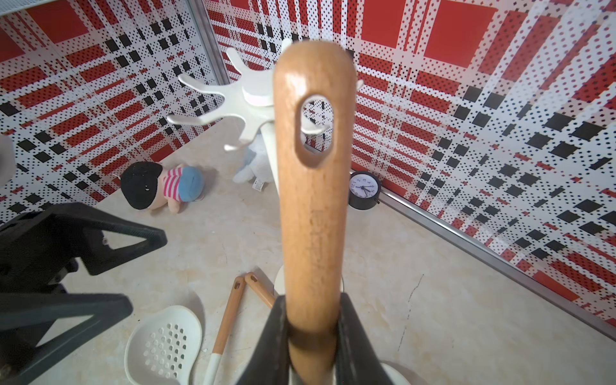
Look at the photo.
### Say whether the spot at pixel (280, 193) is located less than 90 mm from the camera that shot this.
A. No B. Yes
B

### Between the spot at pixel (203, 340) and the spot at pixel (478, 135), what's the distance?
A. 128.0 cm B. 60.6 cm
B

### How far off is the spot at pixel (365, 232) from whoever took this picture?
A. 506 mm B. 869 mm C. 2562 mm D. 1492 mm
A

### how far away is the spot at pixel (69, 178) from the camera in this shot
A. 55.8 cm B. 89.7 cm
A

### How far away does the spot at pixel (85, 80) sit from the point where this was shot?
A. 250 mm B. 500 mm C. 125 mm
B

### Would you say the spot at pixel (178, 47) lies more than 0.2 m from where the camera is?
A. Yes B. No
A

